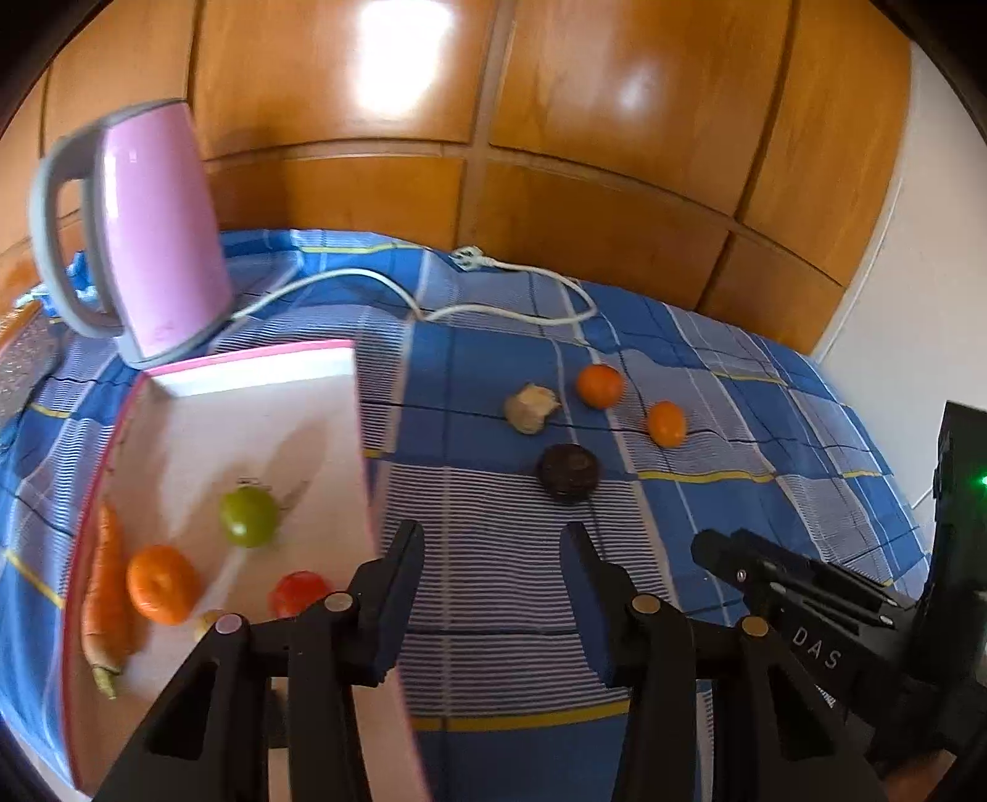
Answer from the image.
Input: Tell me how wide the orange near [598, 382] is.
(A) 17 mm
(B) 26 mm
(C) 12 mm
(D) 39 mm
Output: (D)
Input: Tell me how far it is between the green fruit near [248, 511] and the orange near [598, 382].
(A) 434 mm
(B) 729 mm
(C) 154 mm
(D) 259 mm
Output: (D)
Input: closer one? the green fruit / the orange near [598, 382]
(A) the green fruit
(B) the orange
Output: (A)
